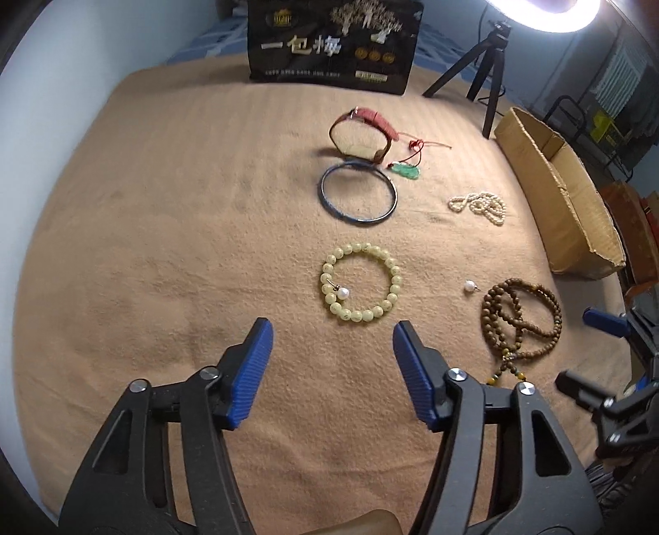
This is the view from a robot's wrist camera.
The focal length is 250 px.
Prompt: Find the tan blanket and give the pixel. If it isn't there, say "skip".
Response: <165, 231>

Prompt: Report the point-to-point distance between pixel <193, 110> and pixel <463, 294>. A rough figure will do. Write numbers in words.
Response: three hundred seventy-one millimetres

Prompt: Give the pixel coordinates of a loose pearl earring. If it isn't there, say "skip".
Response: <470, 285>

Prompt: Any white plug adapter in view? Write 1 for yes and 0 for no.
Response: 0

